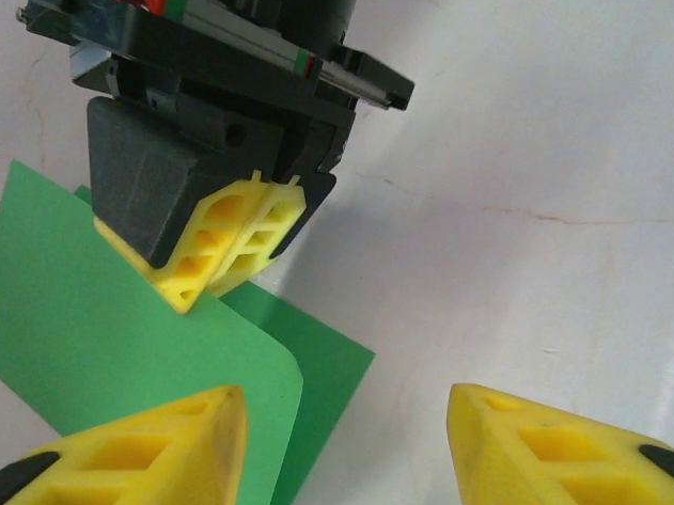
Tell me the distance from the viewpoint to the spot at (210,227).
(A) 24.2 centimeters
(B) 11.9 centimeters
B
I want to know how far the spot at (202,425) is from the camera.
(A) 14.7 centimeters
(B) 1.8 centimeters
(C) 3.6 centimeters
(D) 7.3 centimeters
D
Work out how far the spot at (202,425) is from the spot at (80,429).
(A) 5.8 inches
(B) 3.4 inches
A
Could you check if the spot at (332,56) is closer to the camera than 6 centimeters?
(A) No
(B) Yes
A
